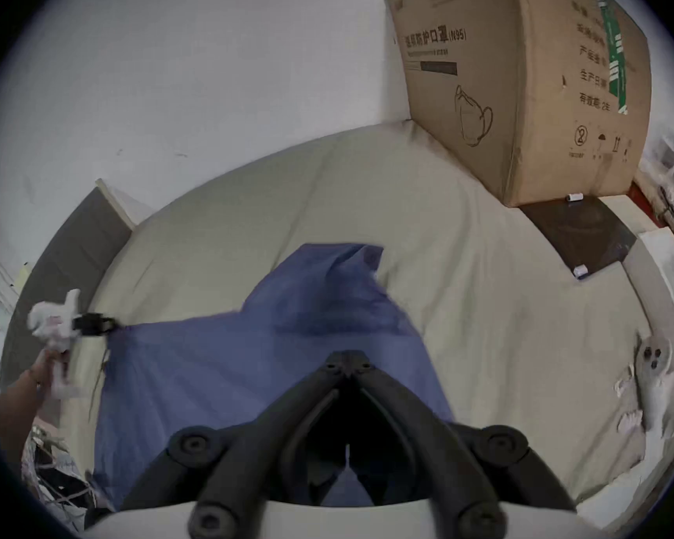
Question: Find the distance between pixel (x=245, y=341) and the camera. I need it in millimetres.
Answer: 262

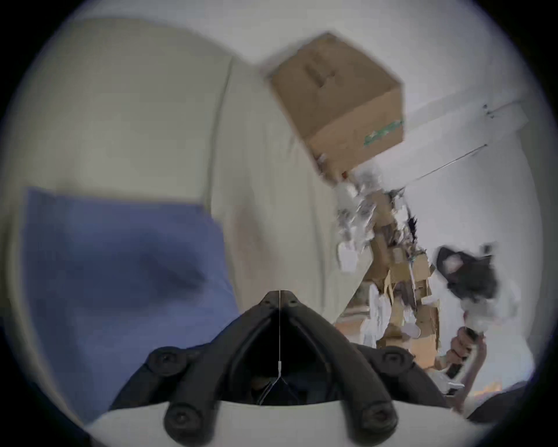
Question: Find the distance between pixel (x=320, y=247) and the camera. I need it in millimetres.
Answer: 405

